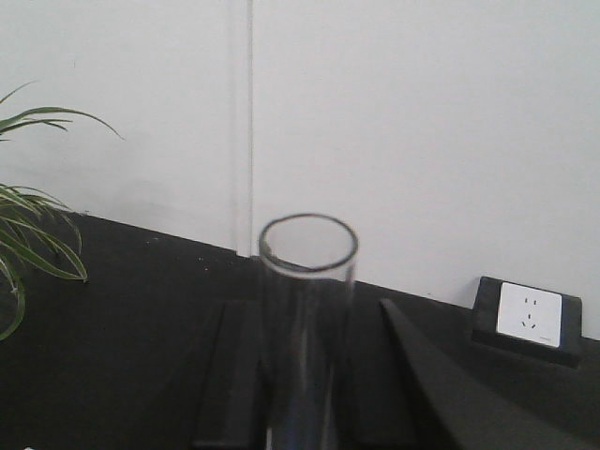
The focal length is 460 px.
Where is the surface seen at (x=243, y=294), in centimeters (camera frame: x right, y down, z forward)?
(-10.0, 14.8, 82.2)

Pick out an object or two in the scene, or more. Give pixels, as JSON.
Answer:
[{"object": "wider glass tube", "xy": [308, 246]}]

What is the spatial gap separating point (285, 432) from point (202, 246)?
906mm

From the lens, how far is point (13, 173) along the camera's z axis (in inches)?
44.37

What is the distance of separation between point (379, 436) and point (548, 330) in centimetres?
75.3

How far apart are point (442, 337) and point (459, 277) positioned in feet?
0.401

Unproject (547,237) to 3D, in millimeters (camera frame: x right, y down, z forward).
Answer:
(390, 41, 734)

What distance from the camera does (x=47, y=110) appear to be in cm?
76.5

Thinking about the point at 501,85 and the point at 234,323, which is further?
the point at 501,85

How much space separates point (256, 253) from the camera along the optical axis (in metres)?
0.937

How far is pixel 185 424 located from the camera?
0.073 metres

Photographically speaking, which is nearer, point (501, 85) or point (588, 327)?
point (501, 85)

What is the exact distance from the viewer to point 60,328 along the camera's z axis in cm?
72.1

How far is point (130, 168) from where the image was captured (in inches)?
39.00

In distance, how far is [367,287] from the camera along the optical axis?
0.873 metres

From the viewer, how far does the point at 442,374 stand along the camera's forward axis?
0.083 meters

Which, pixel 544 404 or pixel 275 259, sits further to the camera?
pixel 544 404

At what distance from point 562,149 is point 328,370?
0.709 meters
